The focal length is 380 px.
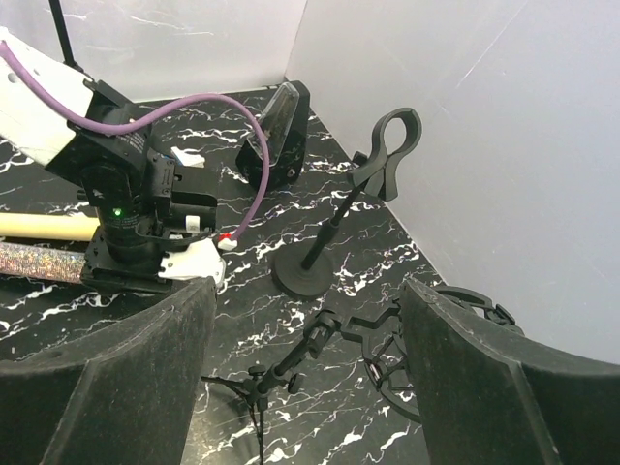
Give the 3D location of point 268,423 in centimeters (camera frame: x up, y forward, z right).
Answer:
(-25.2, 50.7, -5.6)

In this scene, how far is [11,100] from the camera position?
257 millimetres

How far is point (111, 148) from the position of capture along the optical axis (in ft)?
0.967

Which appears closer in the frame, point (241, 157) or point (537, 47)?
point (537, 47)

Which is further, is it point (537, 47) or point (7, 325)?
point (537, 47)

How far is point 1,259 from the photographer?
0.472 metres

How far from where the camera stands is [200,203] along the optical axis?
38.4cm

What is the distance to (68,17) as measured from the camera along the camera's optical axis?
618 mm

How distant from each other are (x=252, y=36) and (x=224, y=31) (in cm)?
7.1

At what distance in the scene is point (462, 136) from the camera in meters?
0.652

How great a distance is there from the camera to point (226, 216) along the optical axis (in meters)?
0.671

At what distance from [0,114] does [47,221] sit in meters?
0.304

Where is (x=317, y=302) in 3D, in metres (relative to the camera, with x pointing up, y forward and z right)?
(-0.111, 0.635, 0.011)

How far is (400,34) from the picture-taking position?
690mm

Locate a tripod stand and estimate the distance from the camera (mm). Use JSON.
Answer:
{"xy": [292, 359], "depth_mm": 350}

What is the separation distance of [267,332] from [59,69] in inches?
16.59

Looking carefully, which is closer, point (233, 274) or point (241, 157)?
point (233, 274)

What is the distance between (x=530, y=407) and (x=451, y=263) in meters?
0.721
